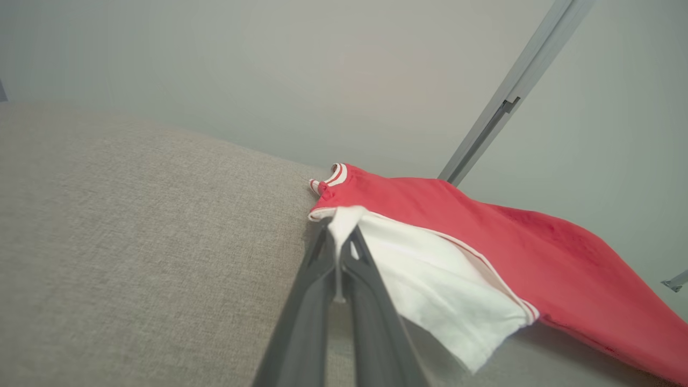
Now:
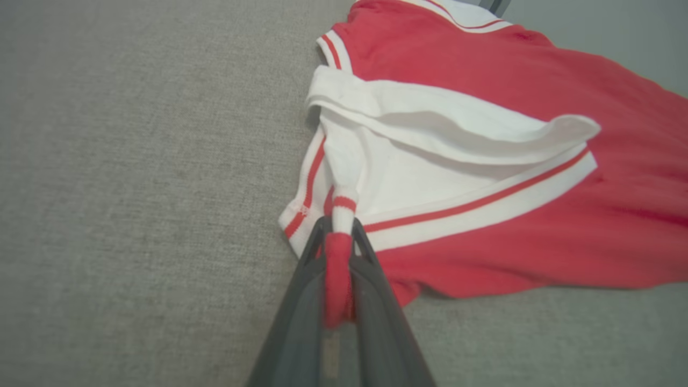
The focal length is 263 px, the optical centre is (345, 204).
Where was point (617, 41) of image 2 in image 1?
[557, 208]
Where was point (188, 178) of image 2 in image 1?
out of view
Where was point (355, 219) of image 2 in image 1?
moved
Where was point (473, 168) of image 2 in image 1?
out of view
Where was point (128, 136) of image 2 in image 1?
out of view
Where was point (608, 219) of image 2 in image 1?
out of view
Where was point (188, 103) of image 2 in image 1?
out of view
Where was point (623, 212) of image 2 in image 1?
out of view
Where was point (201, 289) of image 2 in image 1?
out of view
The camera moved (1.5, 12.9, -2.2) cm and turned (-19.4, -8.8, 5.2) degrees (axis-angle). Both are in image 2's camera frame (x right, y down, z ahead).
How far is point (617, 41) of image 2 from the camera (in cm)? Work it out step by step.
Same point in image 1: (557, 208)
Lens distortion: too large to triangulate
Estimated depth ~ 58.4 cm
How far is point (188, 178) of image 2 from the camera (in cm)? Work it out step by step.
Same point in image 1: out of view, so can't triangulate
Estimated depth ~ 11.2 cm
